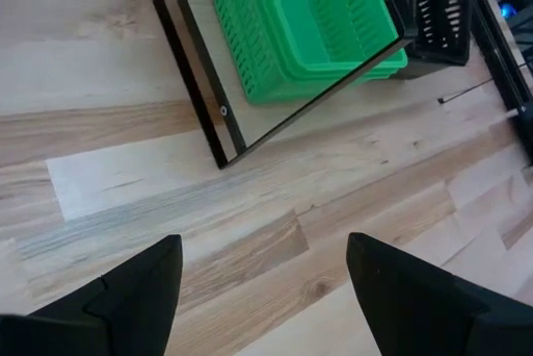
What's the horizontal offset of the green basket located at column 314, row 43 from the tool tip in this view, in millimetres? Leave out the unit. Count right as positive.
Answer: 60
At what distance from the camera does the green basket located at column 314, row 43 appear, in millimetres? Leave out the unit.
Answer: 295
